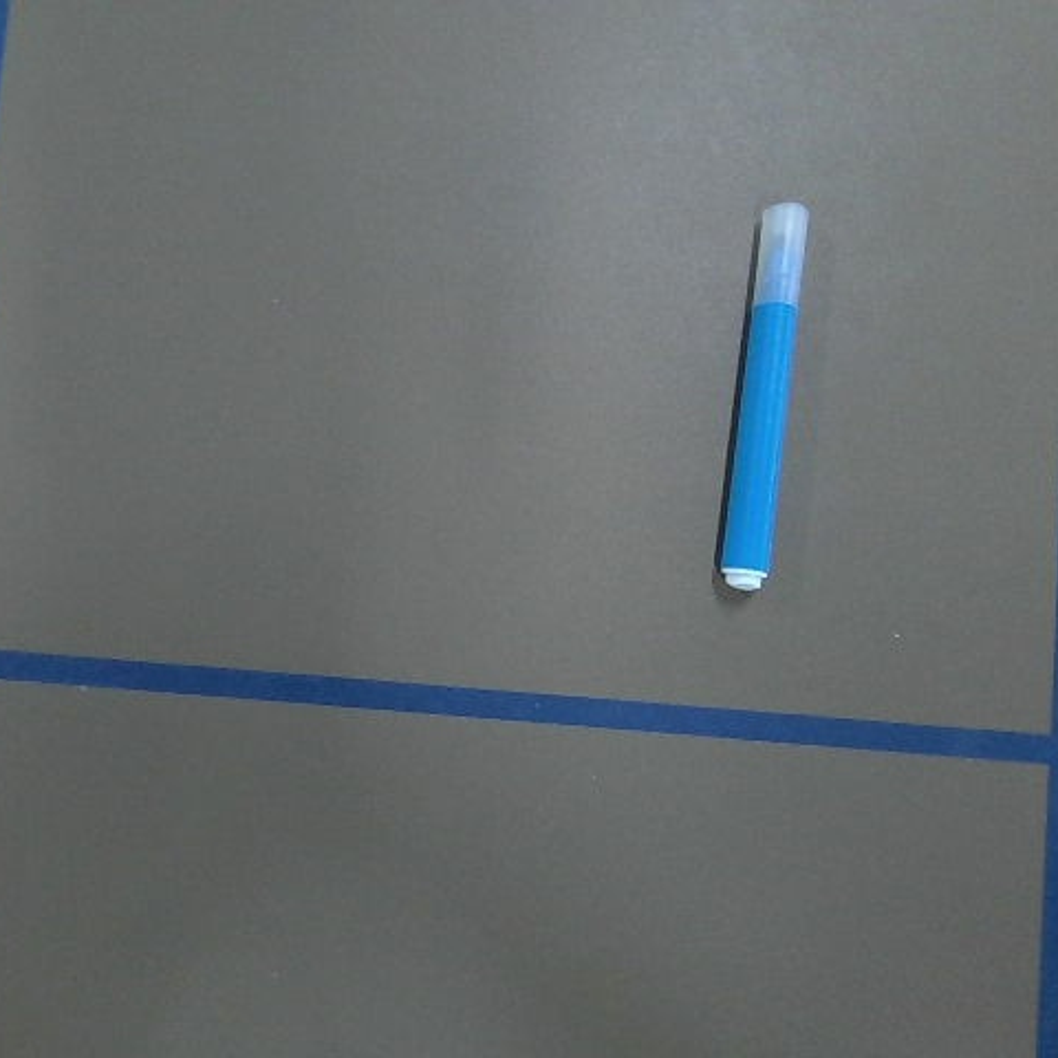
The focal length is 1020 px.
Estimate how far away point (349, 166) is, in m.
0.36
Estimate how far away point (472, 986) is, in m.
0.34
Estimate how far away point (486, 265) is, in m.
0.36
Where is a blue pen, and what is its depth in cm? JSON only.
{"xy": [746, 556], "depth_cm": 33.9}
